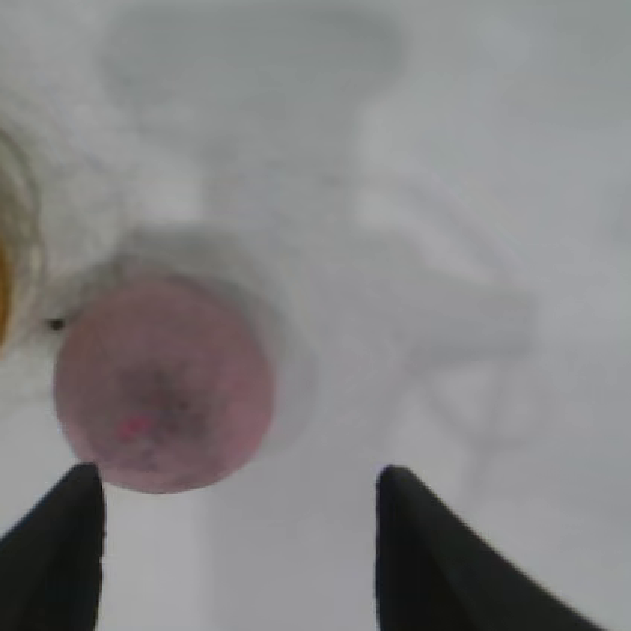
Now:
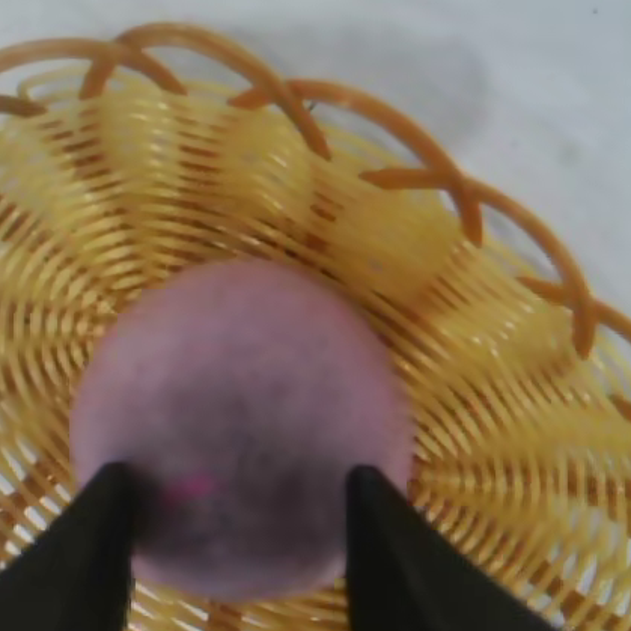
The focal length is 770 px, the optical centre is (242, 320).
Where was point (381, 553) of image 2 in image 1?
on the gripper
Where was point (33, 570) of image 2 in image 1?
on the gripper
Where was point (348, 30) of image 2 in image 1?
out of view
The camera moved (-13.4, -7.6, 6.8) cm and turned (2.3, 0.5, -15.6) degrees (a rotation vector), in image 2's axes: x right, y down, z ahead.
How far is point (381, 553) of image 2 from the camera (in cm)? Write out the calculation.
Match in image 1: it moves with the camera, so can't triangulate
Depth by eye ≈ 9.9 cm
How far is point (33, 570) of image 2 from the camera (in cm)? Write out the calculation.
Match in image 1: it moves with the camera, so can't triangulate
Depth by eye ≈ 8.8 cm
